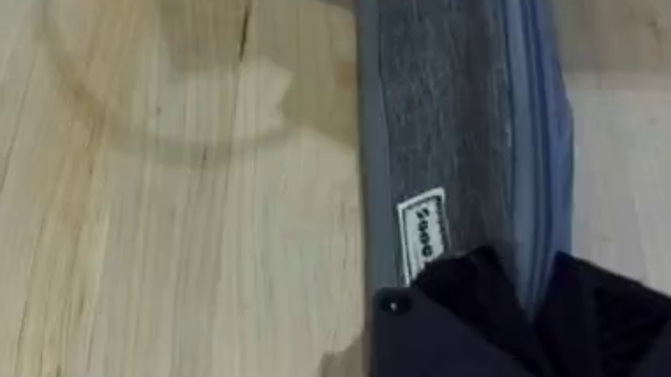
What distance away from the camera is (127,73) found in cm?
29.8

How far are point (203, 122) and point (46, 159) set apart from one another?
0.07m

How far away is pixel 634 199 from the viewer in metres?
0.29

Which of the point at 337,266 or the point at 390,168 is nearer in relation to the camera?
the point at 390,168

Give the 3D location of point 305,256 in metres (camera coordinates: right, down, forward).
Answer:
(-0.012, 0.028, 0.265)

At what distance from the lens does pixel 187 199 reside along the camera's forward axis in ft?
0.89

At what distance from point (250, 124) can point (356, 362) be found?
0.378ft

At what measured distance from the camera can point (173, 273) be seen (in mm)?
258

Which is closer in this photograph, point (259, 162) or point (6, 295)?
point (6, 295)

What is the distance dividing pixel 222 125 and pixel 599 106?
0.18 meters

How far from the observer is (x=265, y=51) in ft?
1.01

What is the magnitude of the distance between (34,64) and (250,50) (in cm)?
9.7

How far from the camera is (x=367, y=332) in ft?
0.83

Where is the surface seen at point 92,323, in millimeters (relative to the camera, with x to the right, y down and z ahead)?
(-93, 52, 248)

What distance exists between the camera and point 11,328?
245mm

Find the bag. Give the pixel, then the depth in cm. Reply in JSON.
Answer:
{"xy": [462, 124], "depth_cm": 21.1}

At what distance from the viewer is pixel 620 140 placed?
0.985 ft

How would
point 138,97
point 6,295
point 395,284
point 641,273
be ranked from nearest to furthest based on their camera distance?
point 395,284 < point 6,295 < point 641,273 < point 138,97
